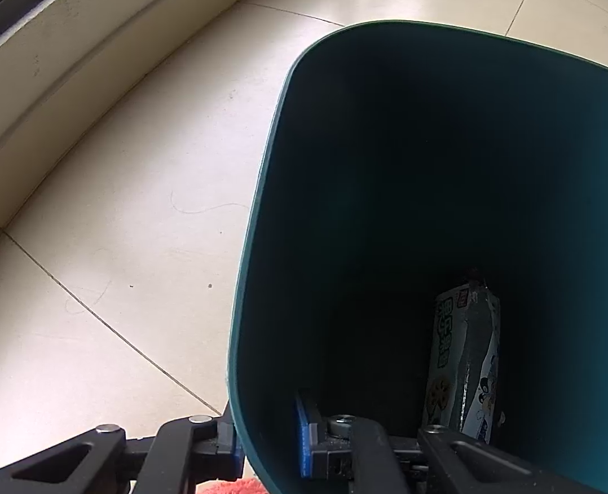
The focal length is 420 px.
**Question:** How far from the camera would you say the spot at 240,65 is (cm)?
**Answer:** The distance between the lens and the spot at 240,65 is 60.2 cm.

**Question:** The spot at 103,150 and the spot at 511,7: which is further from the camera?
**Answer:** For the spot at 103,150 versus the spot at 511,7, the deeper object is the spot at 511,7.

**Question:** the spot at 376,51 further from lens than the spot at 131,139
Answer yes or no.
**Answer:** No.

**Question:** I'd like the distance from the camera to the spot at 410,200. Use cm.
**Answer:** From the lens, the spot at 410,200 is about 26.5 cm away.

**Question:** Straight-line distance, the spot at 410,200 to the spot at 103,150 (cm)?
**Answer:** The Euclidean distance from the spot at 410,200 to the spot at 103,150 measures 46.0 cm.

